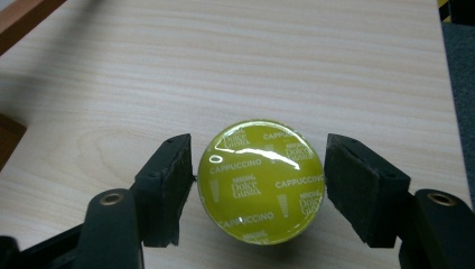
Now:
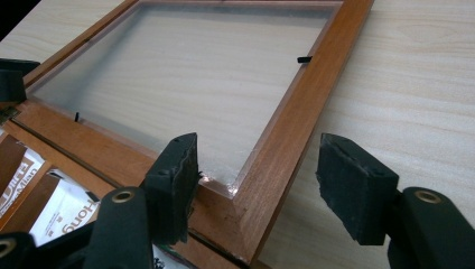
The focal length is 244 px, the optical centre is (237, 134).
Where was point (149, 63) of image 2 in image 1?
out of view
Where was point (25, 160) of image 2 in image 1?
out of view
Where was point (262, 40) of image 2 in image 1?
out of view
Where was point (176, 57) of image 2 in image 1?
out of view
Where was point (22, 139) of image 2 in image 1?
out of view
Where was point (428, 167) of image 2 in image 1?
[145, 48]
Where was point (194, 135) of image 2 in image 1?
on the gripper
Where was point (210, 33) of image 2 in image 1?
out of view
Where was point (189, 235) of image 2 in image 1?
on the gripper
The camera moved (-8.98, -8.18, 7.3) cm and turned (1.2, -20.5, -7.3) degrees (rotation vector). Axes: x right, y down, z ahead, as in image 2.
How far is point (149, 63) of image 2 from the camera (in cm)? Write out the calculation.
In image 1: out of view, so can't triangulate
Depth ≈ 23.9 cm
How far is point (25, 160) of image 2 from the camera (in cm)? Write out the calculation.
In image 1: out of view, so can't triangulate
Depth ≈ 17.2 cm
